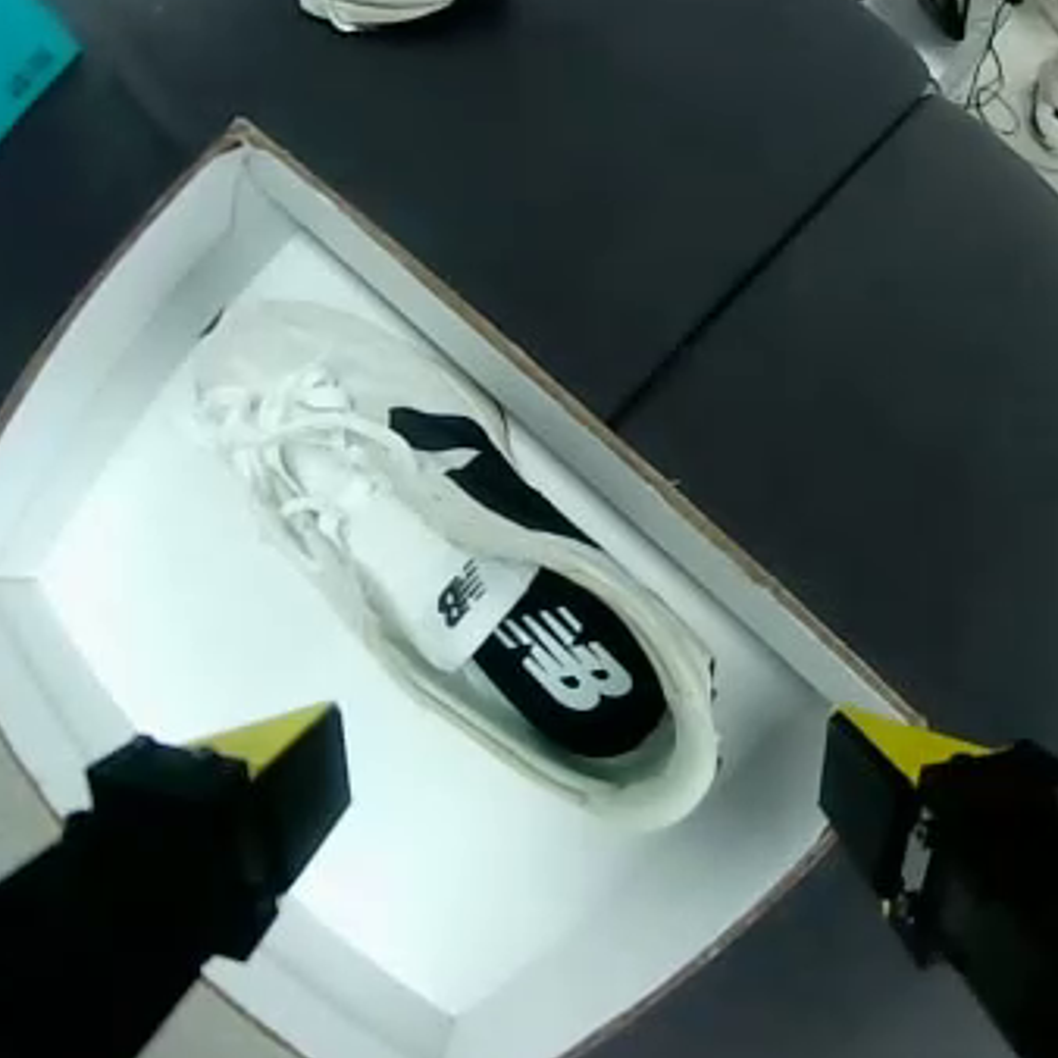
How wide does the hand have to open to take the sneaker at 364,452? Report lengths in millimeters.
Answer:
83mm
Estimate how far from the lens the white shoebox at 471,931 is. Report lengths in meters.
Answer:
0.289m
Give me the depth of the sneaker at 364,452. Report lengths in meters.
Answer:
0.232m
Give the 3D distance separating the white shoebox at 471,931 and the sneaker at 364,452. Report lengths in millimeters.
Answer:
255mm
